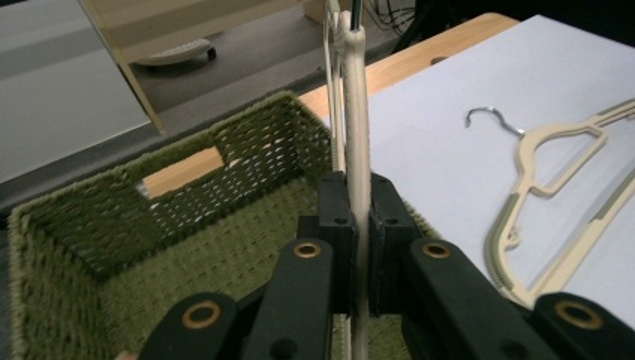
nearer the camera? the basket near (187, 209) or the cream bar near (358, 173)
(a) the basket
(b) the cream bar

(b)

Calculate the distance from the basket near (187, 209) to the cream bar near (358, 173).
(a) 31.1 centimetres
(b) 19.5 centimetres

(a)

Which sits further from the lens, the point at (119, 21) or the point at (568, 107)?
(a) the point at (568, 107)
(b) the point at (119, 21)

(b)

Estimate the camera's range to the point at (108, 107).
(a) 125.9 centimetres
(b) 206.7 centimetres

(a)

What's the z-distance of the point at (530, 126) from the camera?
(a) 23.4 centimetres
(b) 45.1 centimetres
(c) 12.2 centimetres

(b)

